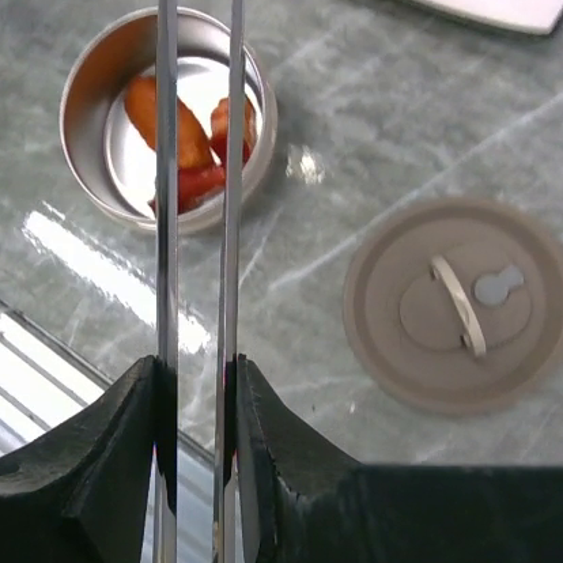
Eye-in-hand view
- Where along the depth axis is the brown lid, counting from the camera? (in cm) Answer in JSON.
- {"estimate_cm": 25.0}
- 5 centimetres wide hole, the brown lid pass or not
Answer in JSON.
- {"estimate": false}
